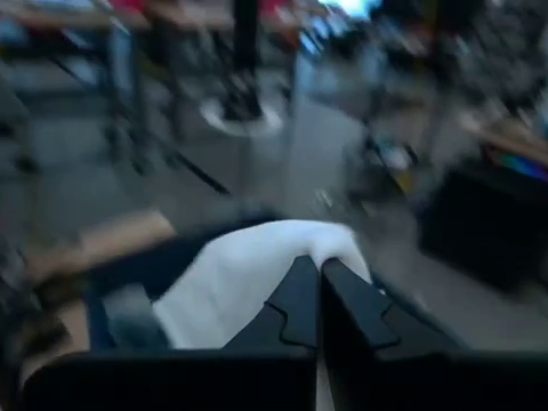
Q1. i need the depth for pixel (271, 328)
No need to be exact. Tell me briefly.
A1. The depth is 6 cm.

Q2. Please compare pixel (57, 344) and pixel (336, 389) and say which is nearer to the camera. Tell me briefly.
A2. Pretty sure it's pixel (336, 389).

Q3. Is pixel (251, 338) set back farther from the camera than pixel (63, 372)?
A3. Yes.

